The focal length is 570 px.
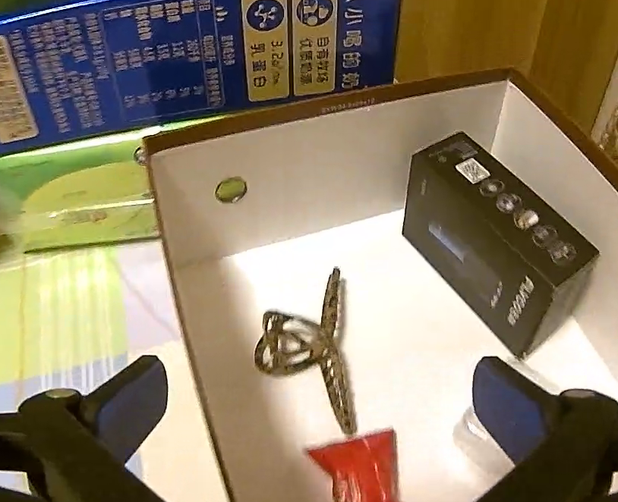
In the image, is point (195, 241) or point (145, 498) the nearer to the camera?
point (145, 498)

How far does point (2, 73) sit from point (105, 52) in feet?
0.205

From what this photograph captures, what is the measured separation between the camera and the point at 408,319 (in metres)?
0.359

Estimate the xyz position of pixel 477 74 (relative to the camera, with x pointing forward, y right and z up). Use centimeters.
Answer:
(34.2, 10.8, 11.3)

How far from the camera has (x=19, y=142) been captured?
0.314m

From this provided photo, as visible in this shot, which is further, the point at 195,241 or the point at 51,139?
the point at 195,241

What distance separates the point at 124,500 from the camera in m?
0.067

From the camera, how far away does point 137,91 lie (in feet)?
1.019

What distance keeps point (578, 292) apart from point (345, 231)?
167mm

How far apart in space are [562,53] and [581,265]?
0.543 m

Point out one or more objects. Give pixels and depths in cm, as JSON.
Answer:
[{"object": "blue milk carton", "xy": [179, 55], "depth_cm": 30.0}, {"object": "black carton", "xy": [498, 244], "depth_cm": 30.9}, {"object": "red packet", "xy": [358, 468], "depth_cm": 27.6}]

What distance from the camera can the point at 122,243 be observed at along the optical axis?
40.0cm

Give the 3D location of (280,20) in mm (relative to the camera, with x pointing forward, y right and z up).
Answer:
(298, -16, 128)

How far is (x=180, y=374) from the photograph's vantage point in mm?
336

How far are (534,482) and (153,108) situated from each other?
304mm

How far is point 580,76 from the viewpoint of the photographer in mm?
760

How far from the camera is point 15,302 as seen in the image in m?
0.366

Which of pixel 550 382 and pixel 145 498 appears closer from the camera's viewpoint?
pixel 145 498
